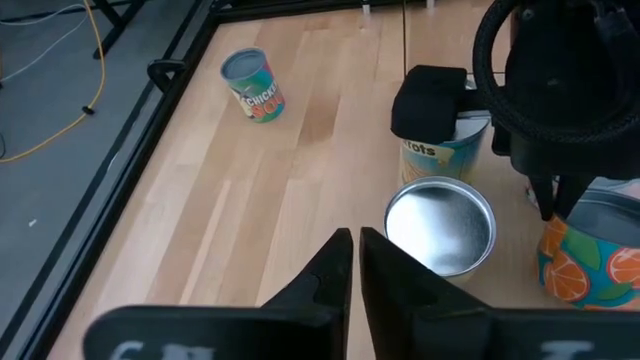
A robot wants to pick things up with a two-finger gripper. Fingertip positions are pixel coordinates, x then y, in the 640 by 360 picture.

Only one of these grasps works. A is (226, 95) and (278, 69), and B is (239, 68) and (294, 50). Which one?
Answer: A

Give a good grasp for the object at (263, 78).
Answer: [[225, 95], [279, 67]]

